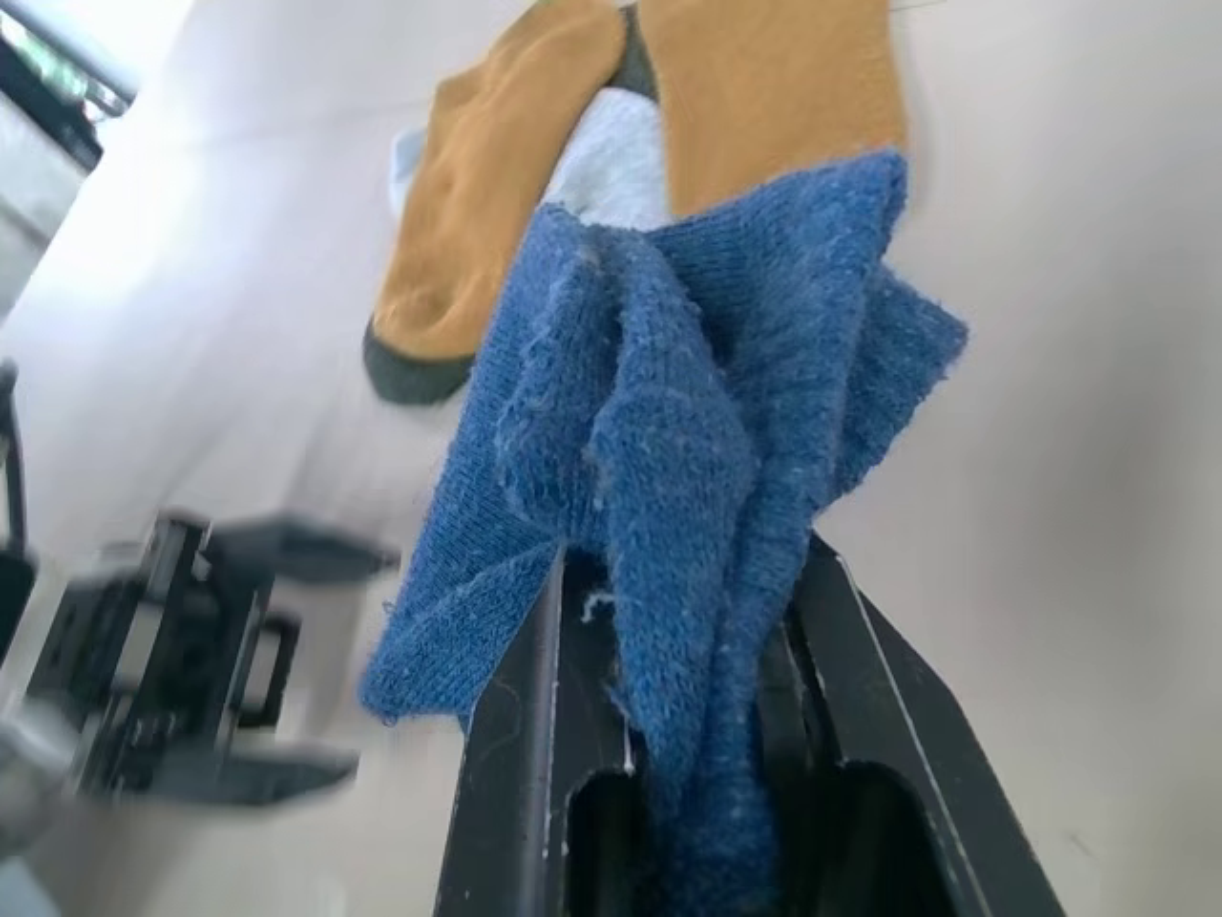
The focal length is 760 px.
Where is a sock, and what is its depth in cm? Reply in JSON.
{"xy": [778, 86], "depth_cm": 24.3}
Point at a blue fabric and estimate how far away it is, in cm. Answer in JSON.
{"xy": [690, 383], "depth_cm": 6.8}
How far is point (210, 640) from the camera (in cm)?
21.6
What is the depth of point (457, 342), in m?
0.278
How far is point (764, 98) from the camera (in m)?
0.244
